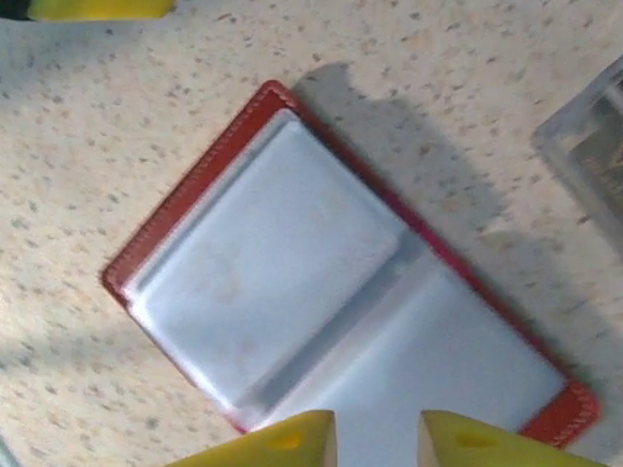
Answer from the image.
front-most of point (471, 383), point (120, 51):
point (471, 383)
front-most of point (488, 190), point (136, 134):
point (488, 190)
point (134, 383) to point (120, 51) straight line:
13 centimetres
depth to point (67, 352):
24 centimetres
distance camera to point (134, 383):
23 centimetres
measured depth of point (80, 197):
24 centimetres
